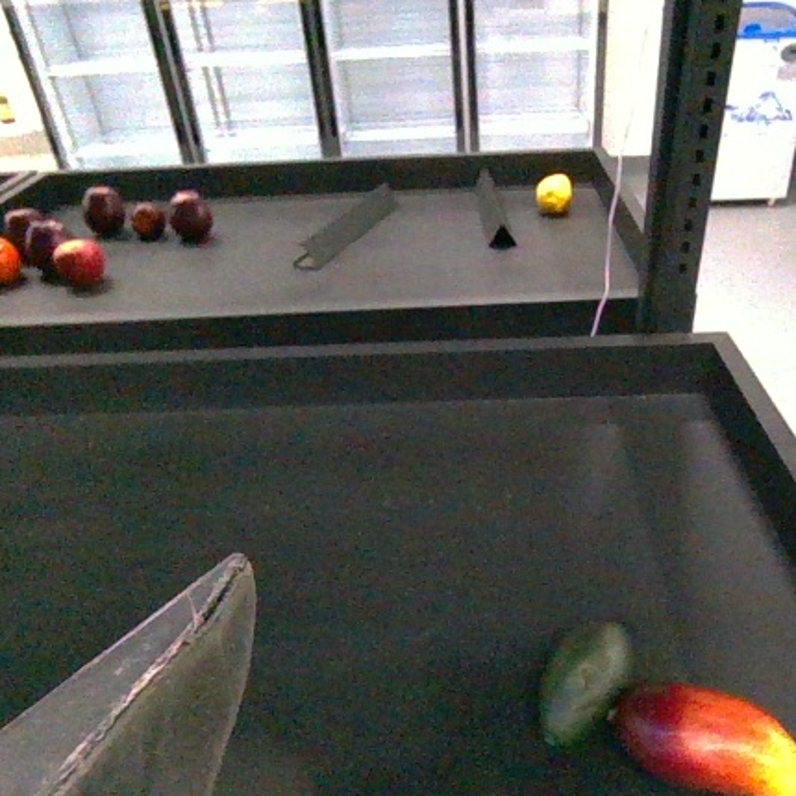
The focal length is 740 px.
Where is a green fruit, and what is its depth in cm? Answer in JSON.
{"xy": [589, 671], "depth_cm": 50.1}
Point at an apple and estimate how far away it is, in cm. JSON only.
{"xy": [78, 260], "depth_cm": 115.4}
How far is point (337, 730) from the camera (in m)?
0.521
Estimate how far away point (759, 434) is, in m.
0.724
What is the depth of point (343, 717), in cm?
53.1
